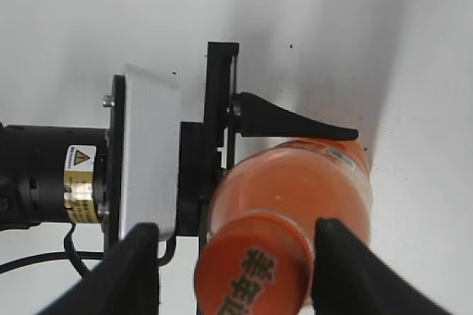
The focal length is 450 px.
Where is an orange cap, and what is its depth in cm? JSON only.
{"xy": [254, 269], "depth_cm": 10.9}
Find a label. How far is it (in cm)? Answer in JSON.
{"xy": [78, 176], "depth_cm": 23.7}
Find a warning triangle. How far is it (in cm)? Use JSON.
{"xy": [79, 157], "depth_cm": 23.9}
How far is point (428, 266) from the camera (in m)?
0.323
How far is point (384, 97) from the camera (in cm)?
31.8
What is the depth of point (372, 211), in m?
0.329
